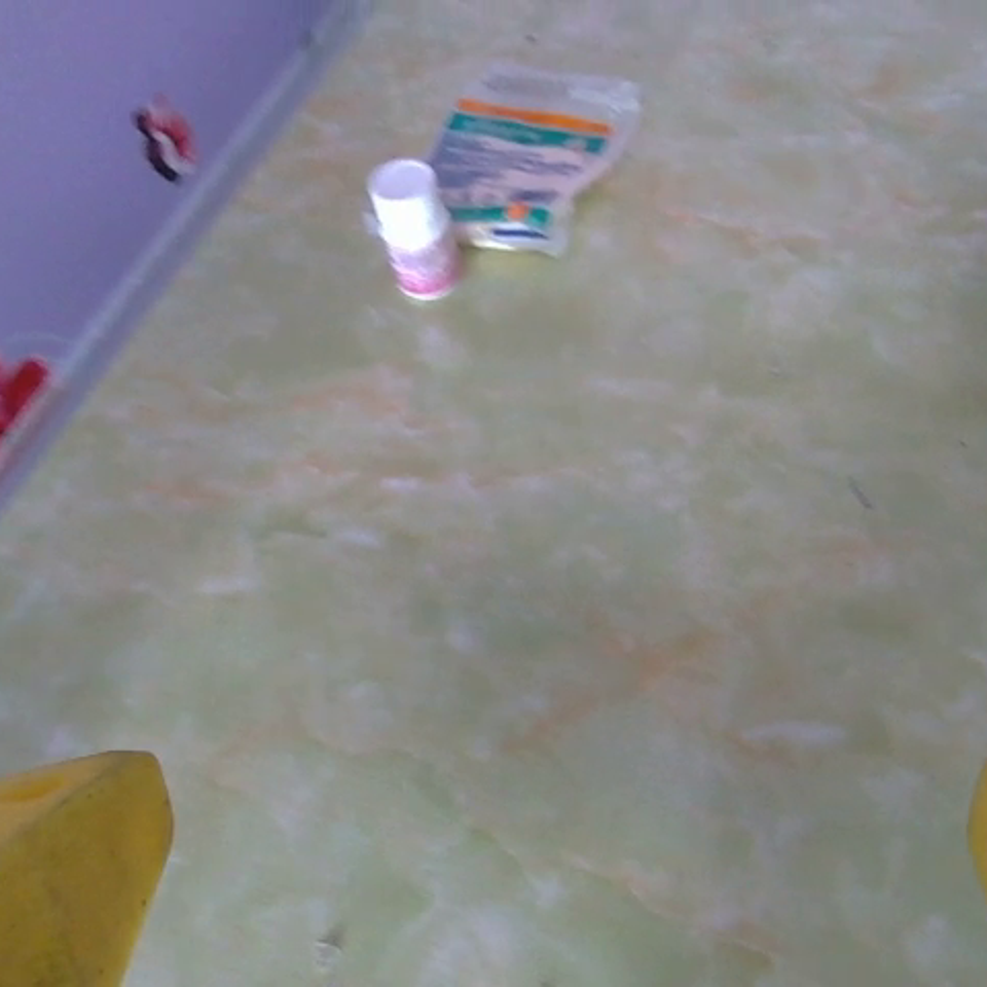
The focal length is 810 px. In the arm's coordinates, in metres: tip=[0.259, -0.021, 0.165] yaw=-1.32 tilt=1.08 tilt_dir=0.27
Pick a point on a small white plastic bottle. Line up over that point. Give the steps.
Small white plastic bottle: at (410, 227)
Spot straight below the gripper: (590, 899)
Offset right in the picture ~ -0.067 m
Offset up in the picture ~ 0.230 m
Picture right, in the arm's axes = (cos(yaw), sin(yaw)) = (cos(-1.32), sin(-1.32)) = (0.248, -0.969)
Picture up, in the arm's axes = (-sin(yaw), cos(yaw)) = (0.969, 0.248)
Move = offset right * picture right + offset up * picture up = -0.067 * (0.248, -0.969) + 0.230 * (0.969, 0.248) = (0.206, 0.122) m
Goal = tip + move = (0.259, -0.021) + (0.206, 0.122) = (0.465, 0.101) m
Length of the move = sqrt(0.206**2 + 0.122**2) = 0.239 m
Lined up already (within 0.02 m)? 0.239 >= 0.02, so no
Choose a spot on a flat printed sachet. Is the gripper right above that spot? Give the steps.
Flat printed sachet: at (527, 155)
Spot straight below the gripper: (590, 899)
Offset right in the picture ~ -0.027 m
Offset up in the picture ~ 0.314 m
Picture right, in the arm's axes = (cos(yaw), sin(yaw)) = (cos(-1.32), sin(-1.32)) = (0.248, -0.969)
Picture up, in the arm's axes = (-sin(yaw), cos(yaw)) = (0.969, 0.248)
Move = offset right * picture right + offset up * picture up = -0.027 * (0.248, -0.969) + 0.314 * (0.969, 0.248) = (0.298, 0.104) m
Goal = tip + move = (0.259, -0.021) + (0.298, 0.104) = (0.557, 0.083) m
Length of the move = sqrt(0.298**2 + 0.104**2) = 0.316 m
Lined up (within 0.02 m)? 0.316 >= 0.02, so no
